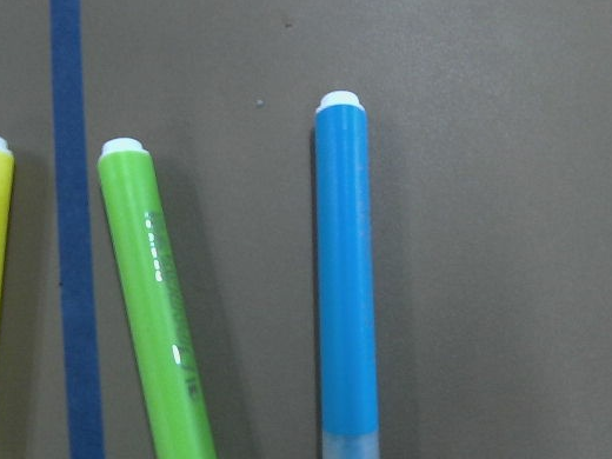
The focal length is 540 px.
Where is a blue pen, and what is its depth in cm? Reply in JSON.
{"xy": [346, 285], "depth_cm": 14.4}
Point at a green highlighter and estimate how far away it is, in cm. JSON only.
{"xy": [181, 432], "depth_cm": 14.0}
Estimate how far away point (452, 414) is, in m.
0.153
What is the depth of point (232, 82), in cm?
17.4
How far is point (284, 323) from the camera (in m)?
0.159
